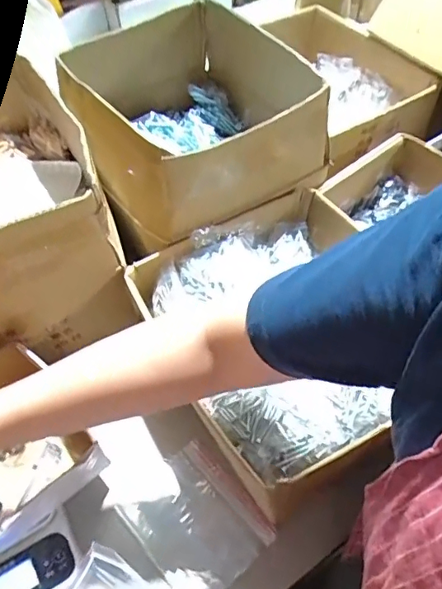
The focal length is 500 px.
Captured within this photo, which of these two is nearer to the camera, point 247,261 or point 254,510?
point 254,510

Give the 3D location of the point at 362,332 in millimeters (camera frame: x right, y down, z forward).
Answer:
(80, 21, 282)

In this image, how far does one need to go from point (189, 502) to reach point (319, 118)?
1.574 feet

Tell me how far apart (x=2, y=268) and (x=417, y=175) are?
630mm

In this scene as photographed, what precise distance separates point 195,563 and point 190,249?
344 millimetres

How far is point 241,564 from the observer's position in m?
0.506

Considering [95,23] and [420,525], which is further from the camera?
[95,23]

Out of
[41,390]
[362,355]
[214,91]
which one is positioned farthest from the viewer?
[214,91]

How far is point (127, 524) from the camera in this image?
0.533 m

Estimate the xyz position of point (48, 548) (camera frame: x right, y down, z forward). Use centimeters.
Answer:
(-17.3, 25.5, 49.9)

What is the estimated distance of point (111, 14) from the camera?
1112mm

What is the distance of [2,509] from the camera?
0.509 m

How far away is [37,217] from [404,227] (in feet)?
1.161

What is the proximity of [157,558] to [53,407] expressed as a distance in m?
0.225

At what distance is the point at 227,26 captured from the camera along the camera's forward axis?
737mm

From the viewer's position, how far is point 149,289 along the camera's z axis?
1.992 feet

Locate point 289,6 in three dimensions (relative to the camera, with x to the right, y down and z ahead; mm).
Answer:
(182, -772, 1350)

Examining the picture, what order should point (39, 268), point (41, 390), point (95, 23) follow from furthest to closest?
point (95, 23)
point (39, 268)
point (41, 390)

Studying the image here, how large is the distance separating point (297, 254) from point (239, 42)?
0.342 m

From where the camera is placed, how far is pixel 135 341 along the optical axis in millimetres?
406

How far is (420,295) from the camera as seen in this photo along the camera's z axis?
250mm

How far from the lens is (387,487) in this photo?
0.282 meters

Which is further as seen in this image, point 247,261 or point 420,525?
point 247,261
